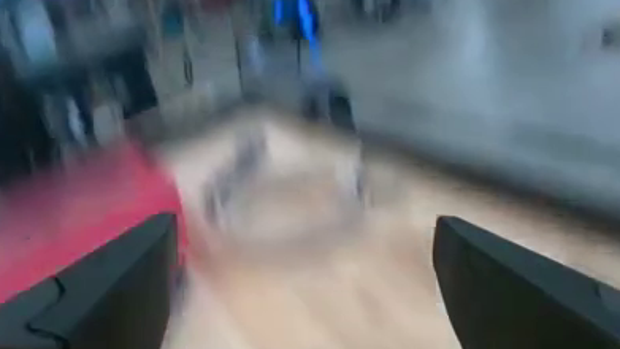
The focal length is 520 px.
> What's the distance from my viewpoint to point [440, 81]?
3.416 meters
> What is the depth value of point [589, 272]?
0.342 meters
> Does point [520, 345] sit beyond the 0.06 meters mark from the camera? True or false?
true
